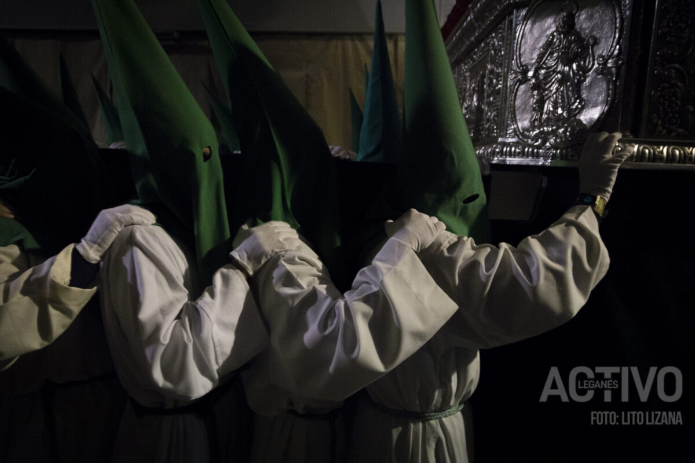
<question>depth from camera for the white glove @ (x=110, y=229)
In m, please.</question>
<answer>1.086 m</answer>
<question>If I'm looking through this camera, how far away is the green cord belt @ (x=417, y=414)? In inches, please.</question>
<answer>47.0 in</answer>
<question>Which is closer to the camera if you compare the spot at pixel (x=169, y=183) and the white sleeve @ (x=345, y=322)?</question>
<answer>The white sleeve @ (x=345, y=322)</answer>
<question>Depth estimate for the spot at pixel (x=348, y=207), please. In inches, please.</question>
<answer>56.0 in</answer>
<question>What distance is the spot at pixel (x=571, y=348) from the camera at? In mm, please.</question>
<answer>1494 mm</answer>
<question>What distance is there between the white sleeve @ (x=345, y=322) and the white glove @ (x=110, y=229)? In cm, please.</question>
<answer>62.2 cm</answer>
